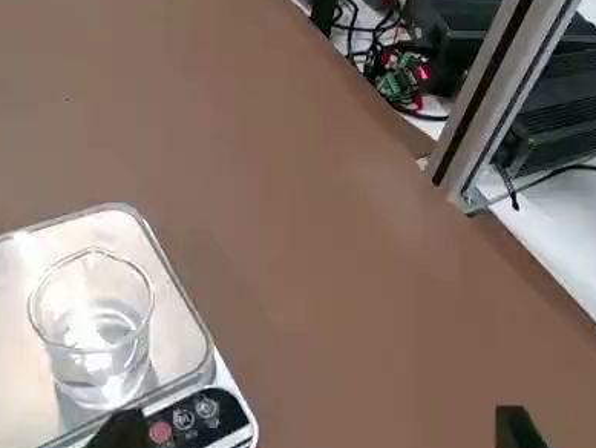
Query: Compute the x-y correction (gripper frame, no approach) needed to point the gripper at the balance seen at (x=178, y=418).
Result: left 10.0 cm / down 9.5 cm
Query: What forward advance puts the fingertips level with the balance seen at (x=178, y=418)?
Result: 18.6 cm
